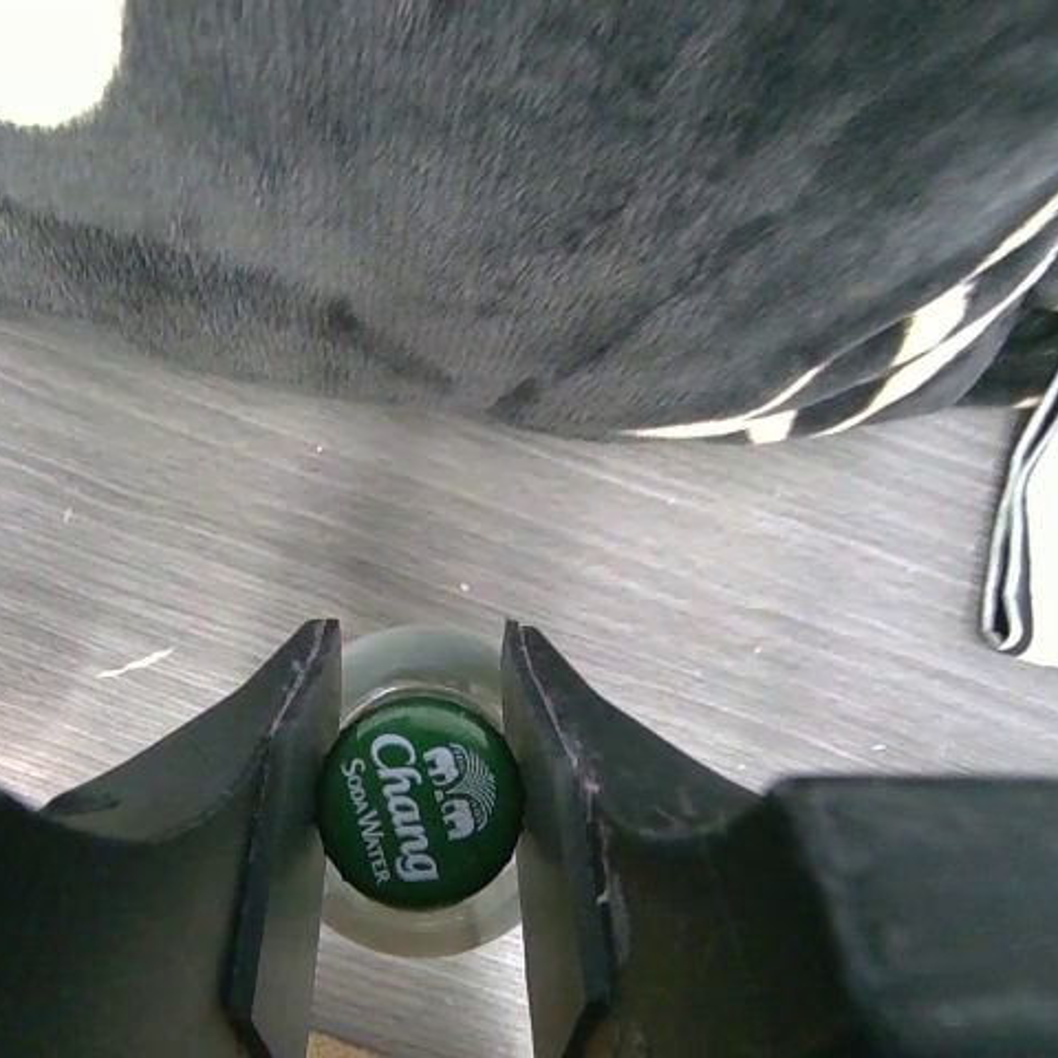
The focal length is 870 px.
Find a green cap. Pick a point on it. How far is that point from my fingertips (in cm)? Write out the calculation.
Where the fingertips would meet: pixel (420, 643), depth: about 14.9 cm
Green cap: pixel (417, 787), depth: about 11.1 cm
Ahead = object depth - fingertip depth = 11.1 - 14.9 = -3.8 cm
Right of the fingertips: about 0.0 cm
Down from the fingertips: about 1.4 cm
Total distance = sqrt(ahead^2 + right^2 + down^2) = sqrt((-3.8)^2 + 0.0^2 + 1.4^2) = 4.0 cm
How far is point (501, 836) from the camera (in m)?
0.111
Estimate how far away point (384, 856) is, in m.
0.110
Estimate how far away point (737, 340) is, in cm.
17.5
